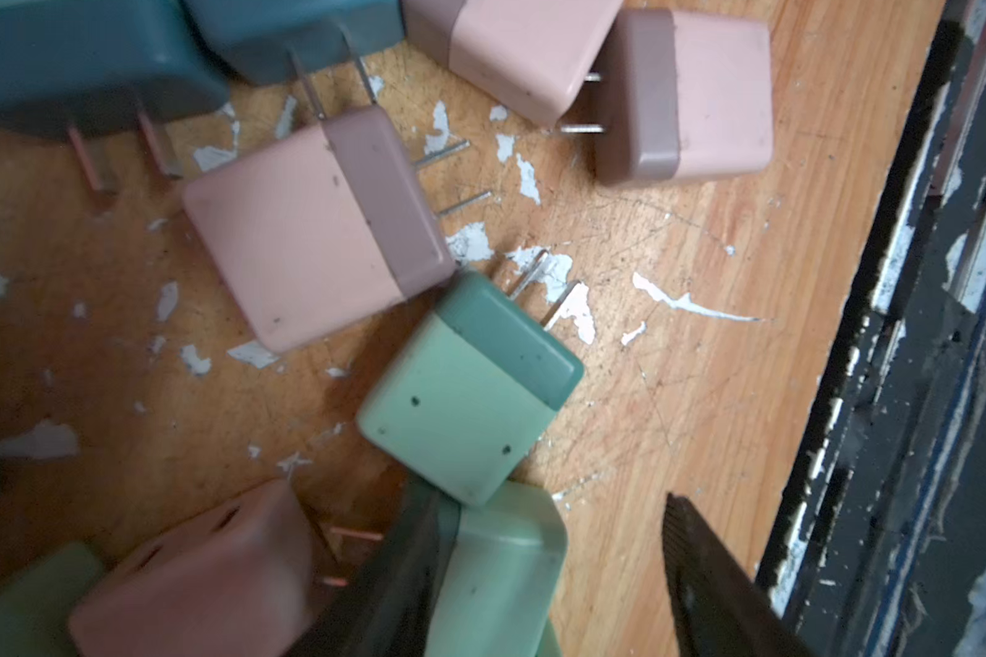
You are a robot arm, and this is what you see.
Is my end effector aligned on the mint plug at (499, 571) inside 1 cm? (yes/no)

No

